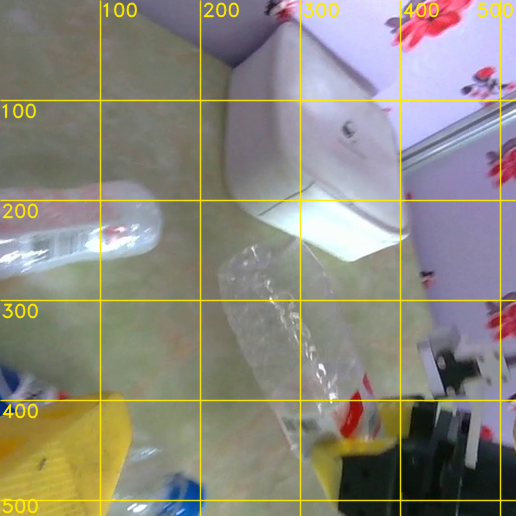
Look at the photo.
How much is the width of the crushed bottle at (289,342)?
7.1 cm.
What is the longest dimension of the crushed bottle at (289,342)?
13.9 cm.
